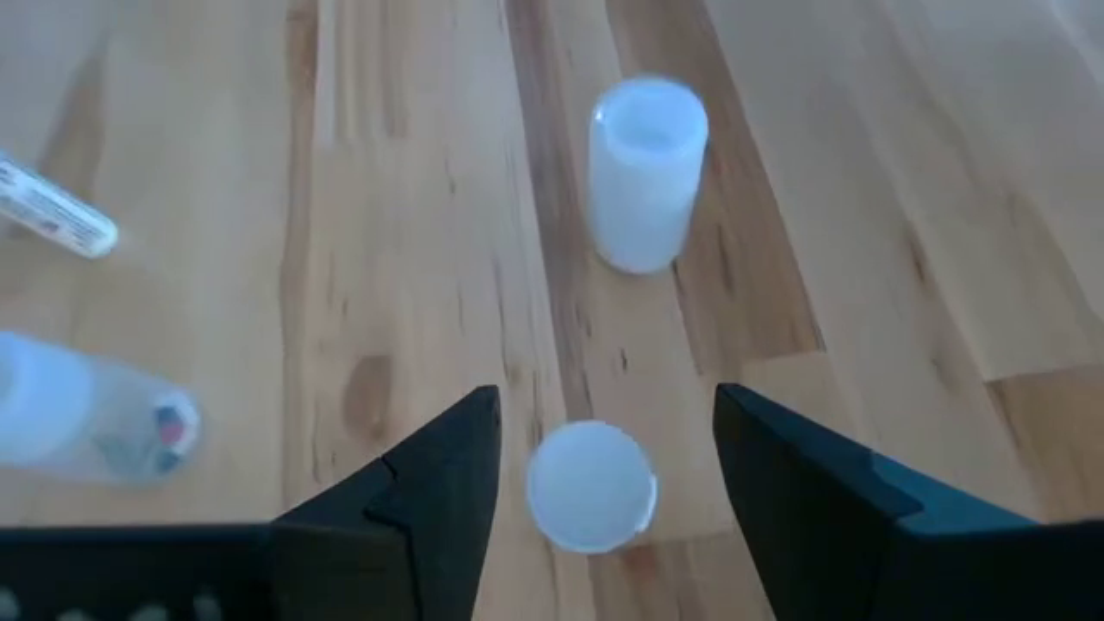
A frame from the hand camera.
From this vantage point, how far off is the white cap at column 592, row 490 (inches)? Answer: The white cap at column 592, row 490 sits about 4.4in away.
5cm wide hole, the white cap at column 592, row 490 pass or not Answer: yes
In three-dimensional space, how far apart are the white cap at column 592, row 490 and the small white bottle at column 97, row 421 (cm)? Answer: Looks like 13.6cm.
